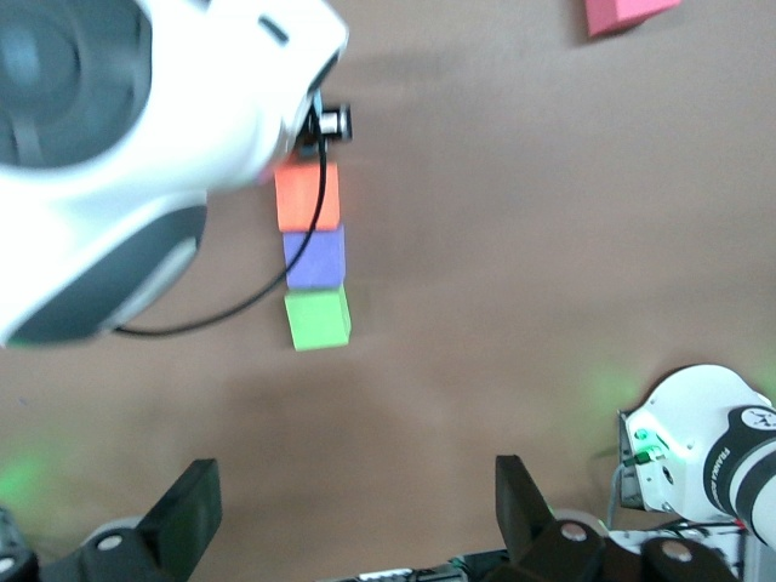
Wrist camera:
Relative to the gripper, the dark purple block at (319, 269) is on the left.
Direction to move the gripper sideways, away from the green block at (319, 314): right.
